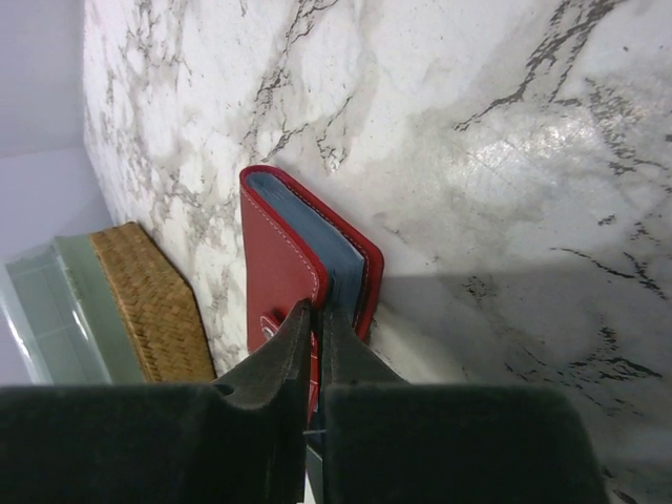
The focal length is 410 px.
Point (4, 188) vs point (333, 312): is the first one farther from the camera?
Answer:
Yes.
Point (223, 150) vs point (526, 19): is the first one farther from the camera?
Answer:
Yes.
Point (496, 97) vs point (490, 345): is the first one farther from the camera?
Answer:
No.
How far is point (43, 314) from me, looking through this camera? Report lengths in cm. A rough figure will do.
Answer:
Roughly 71 cm.
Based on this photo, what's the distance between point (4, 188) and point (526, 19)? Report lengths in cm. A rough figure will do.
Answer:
Roughly 108 cm.
